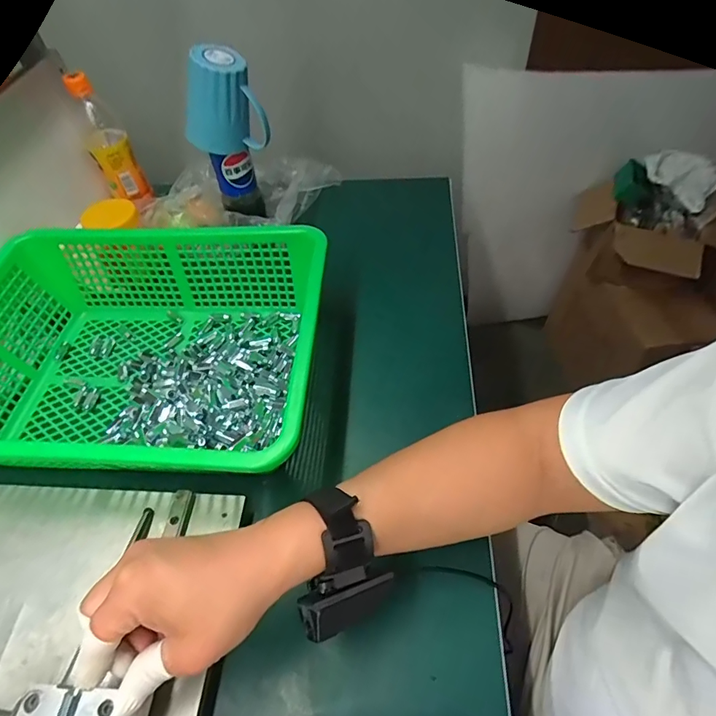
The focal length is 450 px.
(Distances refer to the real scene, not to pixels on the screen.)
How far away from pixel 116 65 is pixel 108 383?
100.8 centimetres

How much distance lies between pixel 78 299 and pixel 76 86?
0.294 metres

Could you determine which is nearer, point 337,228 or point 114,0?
point 337,228

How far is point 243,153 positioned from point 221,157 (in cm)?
3.1

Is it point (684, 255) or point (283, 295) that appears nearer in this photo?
point (283, 295)

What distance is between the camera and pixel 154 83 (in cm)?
114.1

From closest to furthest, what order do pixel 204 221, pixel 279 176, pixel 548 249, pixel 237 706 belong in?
pixel 237 706, pixel 204 221, pixel 279 176, pixel 548 249

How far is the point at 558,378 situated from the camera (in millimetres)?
1188

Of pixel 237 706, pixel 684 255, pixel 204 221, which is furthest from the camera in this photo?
pixel 684 255

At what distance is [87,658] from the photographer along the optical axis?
26.7 centimetres

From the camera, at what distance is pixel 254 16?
1230mm

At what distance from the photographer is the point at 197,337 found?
583 mm

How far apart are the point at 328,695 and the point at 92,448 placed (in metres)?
0.275

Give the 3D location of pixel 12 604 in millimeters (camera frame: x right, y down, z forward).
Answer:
(-293, 210, 379)

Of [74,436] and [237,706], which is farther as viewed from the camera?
[74,436]

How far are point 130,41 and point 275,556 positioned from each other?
1.274 m

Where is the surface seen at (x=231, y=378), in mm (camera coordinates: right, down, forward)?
(-147, 23, 519)

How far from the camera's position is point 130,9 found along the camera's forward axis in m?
1.007

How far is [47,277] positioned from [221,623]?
517mm

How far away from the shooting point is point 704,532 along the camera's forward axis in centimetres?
23.2

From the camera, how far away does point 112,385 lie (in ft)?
1.789

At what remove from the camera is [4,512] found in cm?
42.7

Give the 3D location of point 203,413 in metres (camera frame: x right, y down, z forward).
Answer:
(-0.160, 0.057, 0.459)
